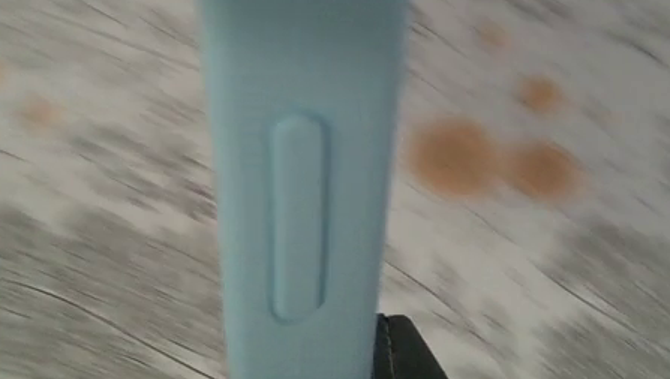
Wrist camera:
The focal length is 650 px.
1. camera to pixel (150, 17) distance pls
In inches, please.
Roughly 12.4 inches from the viewpoint.
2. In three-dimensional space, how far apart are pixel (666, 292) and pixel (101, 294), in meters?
Somewhere around 0.238 meters.
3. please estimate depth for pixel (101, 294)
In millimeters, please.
It's 272 millimeters away.
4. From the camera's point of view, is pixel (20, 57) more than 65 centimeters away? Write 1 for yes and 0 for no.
0
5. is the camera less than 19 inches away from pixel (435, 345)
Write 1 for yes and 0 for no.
1
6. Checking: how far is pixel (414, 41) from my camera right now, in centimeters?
Approximately 31.4 centimeters.
